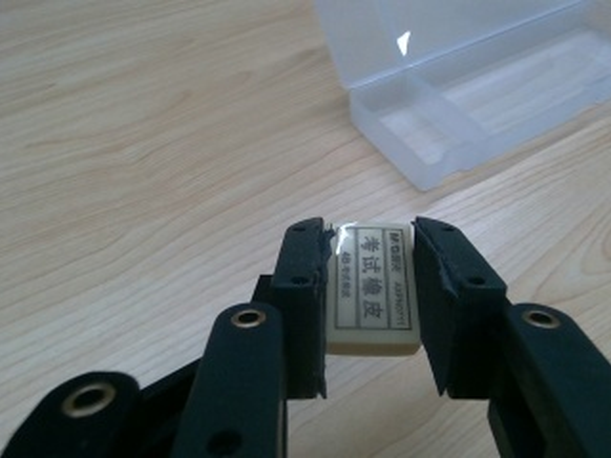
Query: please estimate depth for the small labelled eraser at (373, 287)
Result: I'd estimate 10.1 centimeters.
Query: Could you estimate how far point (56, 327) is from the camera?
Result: It's roughly 18.0 centimeters from the lens.
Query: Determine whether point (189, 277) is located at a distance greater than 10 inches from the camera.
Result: No.
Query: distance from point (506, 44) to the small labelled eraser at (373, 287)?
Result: About 25.1 centimeters, straight-line.
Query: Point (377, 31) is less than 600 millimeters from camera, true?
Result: Yes.
